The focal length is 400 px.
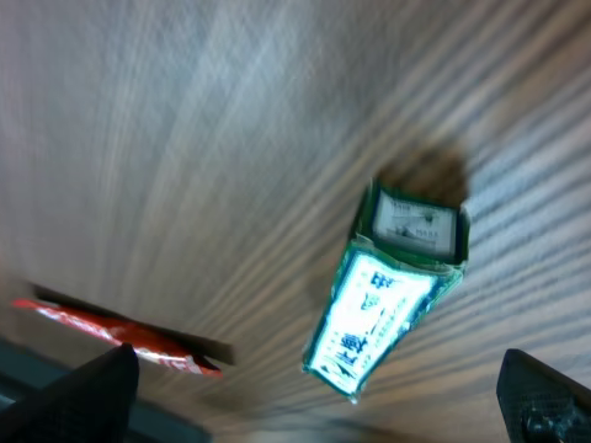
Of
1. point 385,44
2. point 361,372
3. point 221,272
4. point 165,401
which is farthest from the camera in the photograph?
point 165,401

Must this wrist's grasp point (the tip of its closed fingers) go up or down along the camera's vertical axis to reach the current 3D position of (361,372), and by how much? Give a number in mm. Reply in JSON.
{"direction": "down", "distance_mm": 24}

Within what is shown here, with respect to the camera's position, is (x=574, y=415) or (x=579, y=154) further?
(x=579, y=154)

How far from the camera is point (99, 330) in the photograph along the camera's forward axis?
28.4 cm

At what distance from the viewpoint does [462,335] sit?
16.8 cm

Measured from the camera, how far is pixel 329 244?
153 mm

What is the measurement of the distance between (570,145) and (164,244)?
0.545 feet

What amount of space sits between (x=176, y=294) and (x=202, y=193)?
0.303ft

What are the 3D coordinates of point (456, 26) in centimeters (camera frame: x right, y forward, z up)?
(3.6, 8.7, 4.4)

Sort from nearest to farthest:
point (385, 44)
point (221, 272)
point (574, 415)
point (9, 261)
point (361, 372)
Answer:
point (574, 415) → point (385, 44) → point (361, 372) → point (221, 272) → point (9, 261)

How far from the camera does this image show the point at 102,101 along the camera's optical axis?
0.140 meters

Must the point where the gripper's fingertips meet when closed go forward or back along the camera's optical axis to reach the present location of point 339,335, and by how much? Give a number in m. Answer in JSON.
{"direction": "forward", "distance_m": 0.047}

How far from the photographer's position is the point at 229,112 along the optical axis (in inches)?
4.91

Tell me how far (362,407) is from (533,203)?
19.9 centimetres

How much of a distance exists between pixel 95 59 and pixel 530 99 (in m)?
0.126

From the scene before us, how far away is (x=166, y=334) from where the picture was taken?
277 mm

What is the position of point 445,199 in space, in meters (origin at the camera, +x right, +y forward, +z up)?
(0.046, 0.121, 0.007)

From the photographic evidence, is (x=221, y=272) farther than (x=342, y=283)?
Yes

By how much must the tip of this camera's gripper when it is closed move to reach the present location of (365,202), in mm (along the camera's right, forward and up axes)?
(17, 30, 40)

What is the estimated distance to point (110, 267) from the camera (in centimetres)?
23.0

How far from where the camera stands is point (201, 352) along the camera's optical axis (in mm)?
281

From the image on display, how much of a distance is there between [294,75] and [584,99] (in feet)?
0.232

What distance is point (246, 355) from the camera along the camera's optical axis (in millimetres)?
257

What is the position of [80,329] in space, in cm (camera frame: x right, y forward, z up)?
(-17.1, 32.7, -8.6)

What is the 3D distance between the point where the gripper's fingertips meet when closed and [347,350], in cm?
5.5

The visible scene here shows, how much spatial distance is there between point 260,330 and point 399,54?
17.2 centimetres

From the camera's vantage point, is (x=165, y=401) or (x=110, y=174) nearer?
(x=110, y=174)
